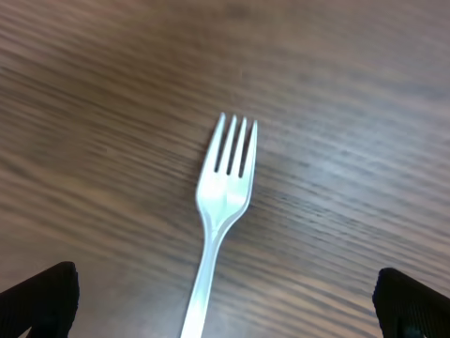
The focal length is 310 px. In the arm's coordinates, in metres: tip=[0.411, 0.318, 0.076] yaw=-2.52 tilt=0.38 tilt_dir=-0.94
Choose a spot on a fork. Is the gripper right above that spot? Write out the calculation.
Fork: pixel (223, 193)
Spot straight below the gripper: (226, 225)
Gap right in the picture ≈ -0.001 m
Gap up in the picture ≈ 0.017 m
Picture right, in the arm's axes = (cos(yaw), sin(yaw)) = (cos(-2.52), sin(-2.52)) = (-0.813, -0.582)
Picture up, in the arm's axes = (-sin(yaw), cos(yaw)) = (0.582, -0.813)
Move = gap right × picture right + gap up × picture up = -0.001 × (-0.813, -0.582) + 0.017 × (0.582, -0.813) = (0.011, -0.013) m
New position = tip + move = (0.411, 0.318) + (0.011, -0.013) = (0.422, 0.305) m
Distance to move = √(0.011² + (-0.013)²) = 0.017 m
Lined up (within 0.02 m)? 0.017 < 0.02, so yes
